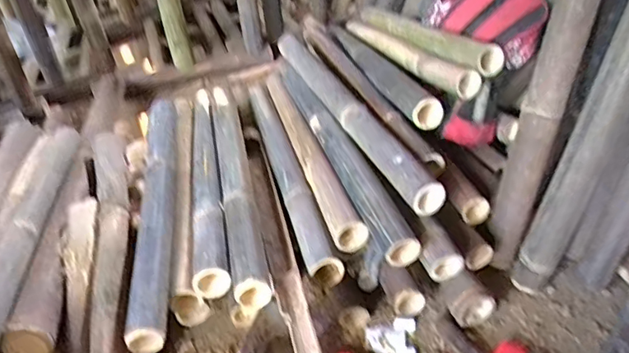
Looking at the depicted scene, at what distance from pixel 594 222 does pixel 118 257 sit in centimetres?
80.7

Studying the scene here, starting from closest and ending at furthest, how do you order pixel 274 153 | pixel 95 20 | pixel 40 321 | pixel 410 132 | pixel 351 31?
pixel 40 321 → pixel 410 132 → pixel 274 153 → pixel 351 31 → pixel 95 20

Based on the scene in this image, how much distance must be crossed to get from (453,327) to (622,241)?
0.321 meters

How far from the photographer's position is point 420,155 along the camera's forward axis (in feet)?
3.024

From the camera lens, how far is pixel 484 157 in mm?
1051

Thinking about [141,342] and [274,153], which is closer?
[141,342]

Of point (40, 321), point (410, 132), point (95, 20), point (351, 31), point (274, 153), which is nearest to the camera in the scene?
point (40, 321)

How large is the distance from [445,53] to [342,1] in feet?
3.340

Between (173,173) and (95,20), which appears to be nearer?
(173,173)

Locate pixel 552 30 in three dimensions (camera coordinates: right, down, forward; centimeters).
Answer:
(36.2, -22.1, 80.5)

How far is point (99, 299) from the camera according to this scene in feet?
2.838

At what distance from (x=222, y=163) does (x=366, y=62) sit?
0.420 metres

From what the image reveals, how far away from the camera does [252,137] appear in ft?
3.872

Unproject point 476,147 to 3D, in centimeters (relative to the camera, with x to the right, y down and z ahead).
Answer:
(31.9, -5.7, 104.7)

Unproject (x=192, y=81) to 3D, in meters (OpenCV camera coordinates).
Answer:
(-0.397, -0.307, 1.724)

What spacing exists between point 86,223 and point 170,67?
0.851 m

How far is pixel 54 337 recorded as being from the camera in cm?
85.1

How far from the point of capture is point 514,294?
36.22 inches

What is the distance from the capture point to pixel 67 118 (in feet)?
5.509

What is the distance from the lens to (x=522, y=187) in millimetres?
897

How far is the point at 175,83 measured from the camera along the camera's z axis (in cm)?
171.6

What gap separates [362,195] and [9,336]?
0.583 metres

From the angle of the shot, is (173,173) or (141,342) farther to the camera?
(173,173)
